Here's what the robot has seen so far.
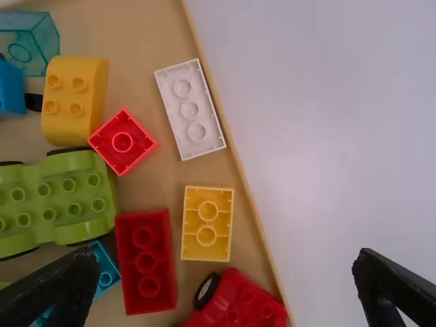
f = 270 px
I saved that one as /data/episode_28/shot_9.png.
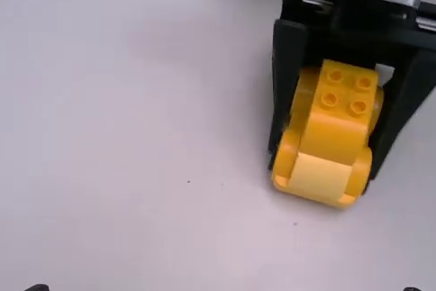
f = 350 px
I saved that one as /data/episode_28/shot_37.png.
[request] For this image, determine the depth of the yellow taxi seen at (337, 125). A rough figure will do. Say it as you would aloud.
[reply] Nineteen centimetres
